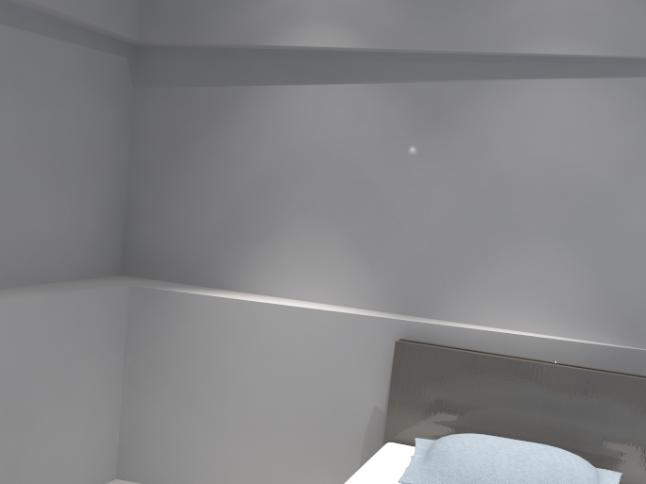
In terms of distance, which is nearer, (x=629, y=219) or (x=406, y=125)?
(x=629, y=219)

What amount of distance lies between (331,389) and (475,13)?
164 centimetres

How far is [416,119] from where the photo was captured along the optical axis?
11.6 ft

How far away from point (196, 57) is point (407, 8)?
1.02 m

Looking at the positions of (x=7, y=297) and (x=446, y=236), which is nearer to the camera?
(x=7, y=297)

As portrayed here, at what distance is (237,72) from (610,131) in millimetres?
1620

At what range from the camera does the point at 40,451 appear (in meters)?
3.27

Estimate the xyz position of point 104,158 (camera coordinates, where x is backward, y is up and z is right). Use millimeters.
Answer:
(-3831, 381, -1004)

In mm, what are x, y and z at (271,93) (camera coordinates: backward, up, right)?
(-3762, 660, -231)

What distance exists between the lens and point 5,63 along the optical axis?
125 inches

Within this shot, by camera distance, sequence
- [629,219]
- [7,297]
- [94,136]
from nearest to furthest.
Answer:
[7,297] → [629,219] → [94,136]

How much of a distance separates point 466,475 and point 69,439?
1.68 m

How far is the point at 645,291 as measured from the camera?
326cm

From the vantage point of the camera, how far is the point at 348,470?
3523 mm

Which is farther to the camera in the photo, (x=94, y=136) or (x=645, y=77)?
(x=94, y=136)

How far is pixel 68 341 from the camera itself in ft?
11.0

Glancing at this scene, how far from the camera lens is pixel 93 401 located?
3.56 metres

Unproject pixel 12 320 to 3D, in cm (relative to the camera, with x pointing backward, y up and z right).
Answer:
(-306, -29, -115)

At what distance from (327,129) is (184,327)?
1072mm

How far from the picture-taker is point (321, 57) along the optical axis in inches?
145

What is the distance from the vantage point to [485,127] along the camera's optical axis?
3452mm

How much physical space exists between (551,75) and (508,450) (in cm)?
148

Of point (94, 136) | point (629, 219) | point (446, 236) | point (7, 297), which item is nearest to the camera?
point (7, 297)
